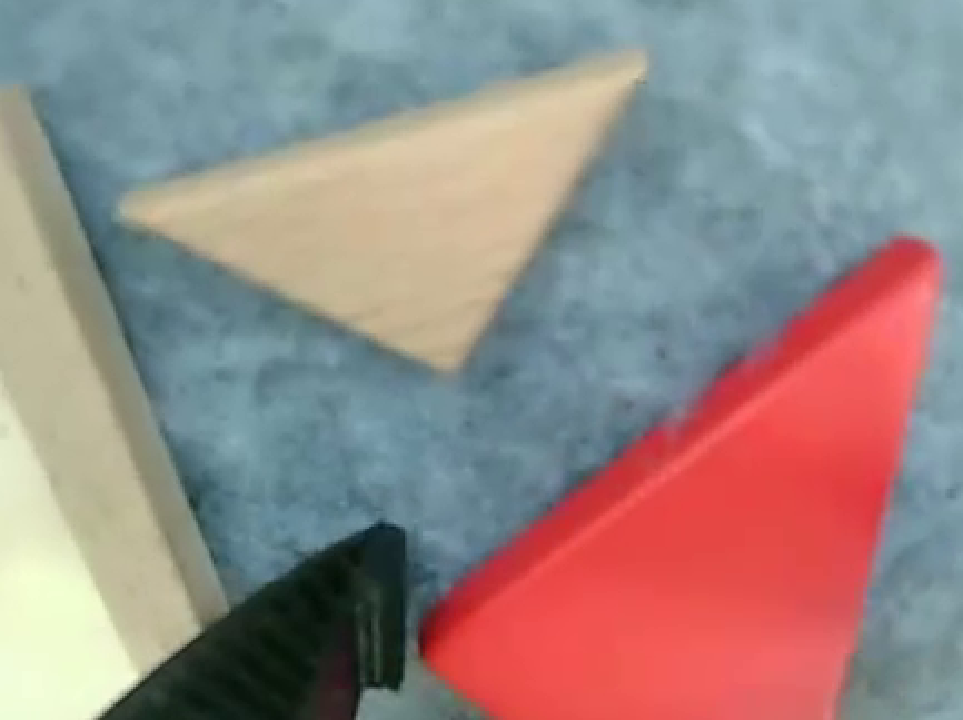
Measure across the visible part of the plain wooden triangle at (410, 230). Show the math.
Actual size ≈ 2.4 cm
Endpoints: (378, 120), (451, 370)
Size in pixels = √((451 - 378)² + (370 - 120)²) = 260 px
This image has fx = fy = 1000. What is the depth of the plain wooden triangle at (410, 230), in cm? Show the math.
Depth = focal length · actual size / size in pixels = 1000 · 2.4 / 260 = 9.2 cm
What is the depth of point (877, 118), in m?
0.09
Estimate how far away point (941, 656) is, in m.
0.12
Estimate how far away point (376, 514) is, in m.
0.11
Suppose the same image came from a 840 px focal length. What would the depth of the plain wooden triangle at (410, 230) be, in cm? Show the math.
Depth = focal length · actual size / size in pixels = 840 · 2.4 / 260 = 7.8 cm
